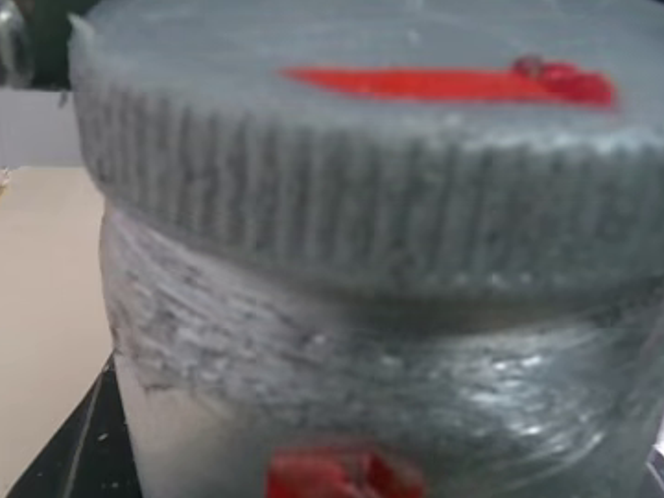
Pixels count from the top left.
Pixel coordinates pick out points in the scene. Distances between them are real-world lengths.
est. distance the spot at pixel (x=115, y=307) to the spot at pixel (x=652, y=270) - 0.041 meters.
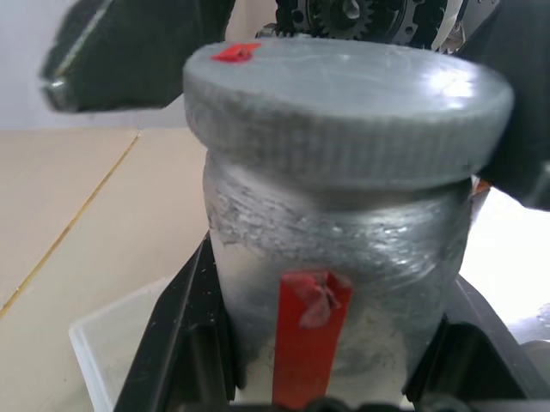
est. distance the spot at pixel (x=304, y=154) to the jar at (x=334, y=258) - 0.017 meters.
